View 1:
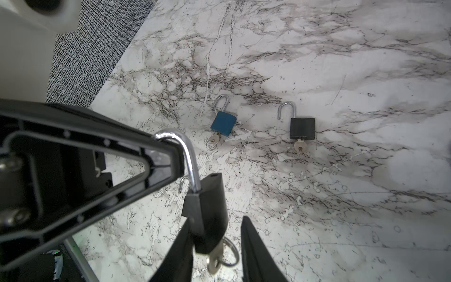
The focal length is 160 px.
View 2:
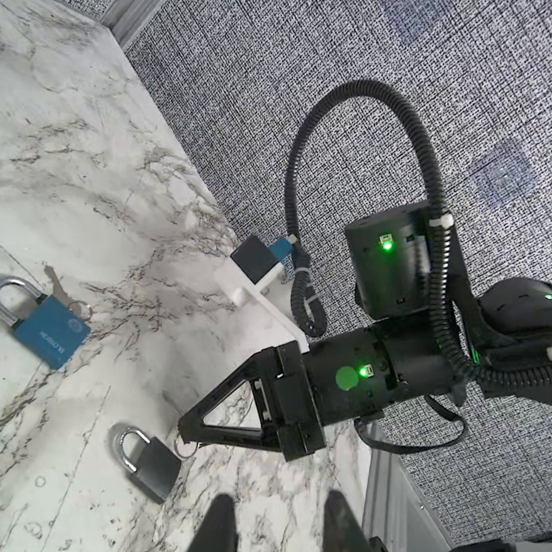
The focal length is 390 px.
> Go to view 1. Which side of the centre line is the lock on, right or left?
Right.
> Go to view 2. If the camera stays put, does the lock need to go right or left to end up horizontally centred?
Right.
